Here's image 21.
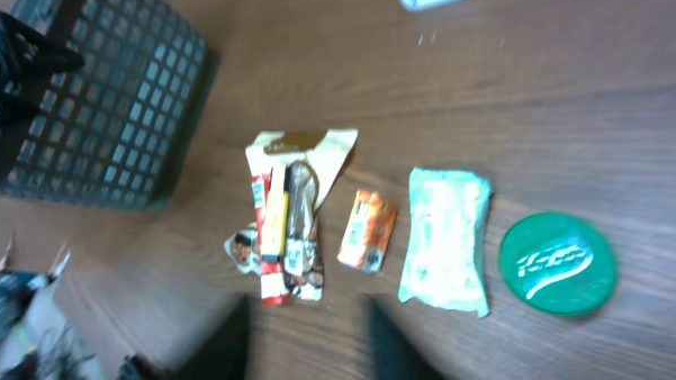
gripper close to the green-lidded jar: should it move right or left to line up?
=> right
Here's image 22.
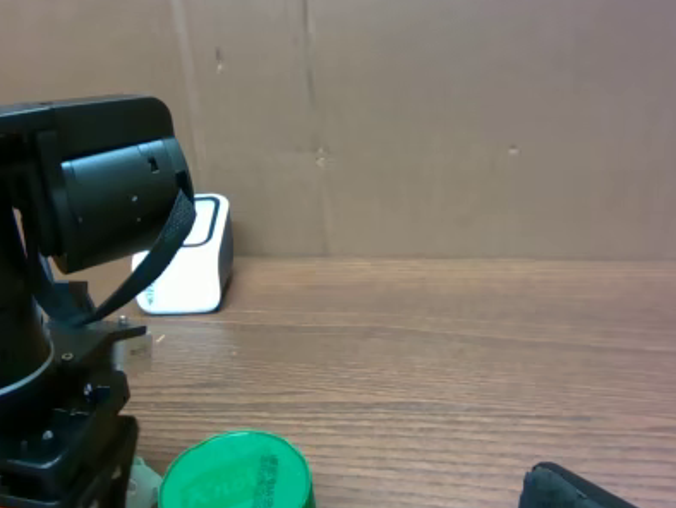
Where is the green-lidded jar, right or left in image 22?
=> left
